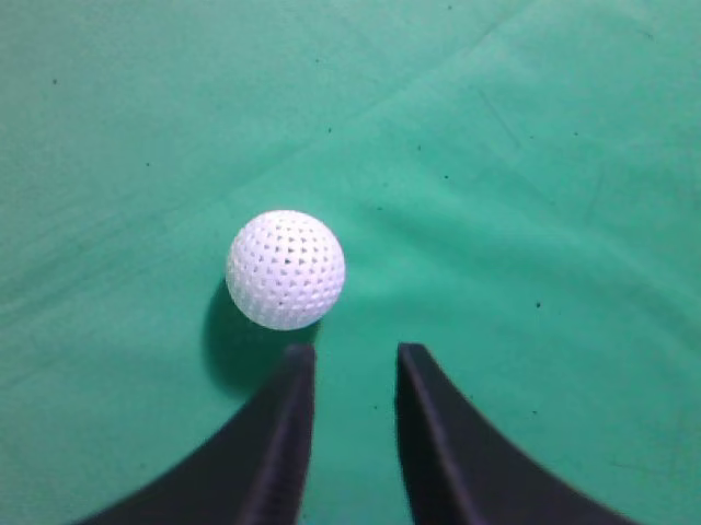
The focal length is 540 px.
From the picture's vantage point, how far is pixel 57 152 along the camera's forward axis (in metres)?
0.196

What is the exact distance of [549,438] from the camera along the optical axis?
21.6 cm

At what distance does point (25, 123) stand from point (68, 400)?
10.0 centimetres

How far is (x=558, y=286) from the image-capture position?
22.2cm

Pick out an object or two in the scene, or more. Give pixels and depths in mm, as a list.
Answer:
- ball [286,269]: 166 mm

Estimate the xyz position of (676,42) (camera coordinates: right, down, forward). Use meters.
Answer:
(0.146, -0.091, 0.243)

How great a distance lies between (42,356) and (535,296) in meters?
0.186

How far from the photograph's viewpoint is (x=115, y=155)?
0.200 metres

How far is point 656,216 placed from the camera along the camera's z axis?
233 millimetres

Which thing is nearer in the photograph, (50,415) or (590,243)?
(50,415)

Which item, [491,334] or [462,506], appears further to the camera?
[491,334]

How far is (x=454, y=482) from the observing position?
6.9 cm

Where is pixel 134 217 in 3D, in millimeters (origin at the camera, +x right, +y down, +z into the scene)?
(-79, -10, 198)

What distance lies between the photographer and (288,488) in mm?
81

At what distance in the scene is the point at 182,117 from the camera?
205 millimetres

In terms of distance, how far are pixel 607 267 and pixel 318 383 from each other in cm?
12.9

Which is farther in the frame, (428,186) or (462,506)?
(428,186)

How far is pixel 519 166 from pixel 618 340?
8.3cm
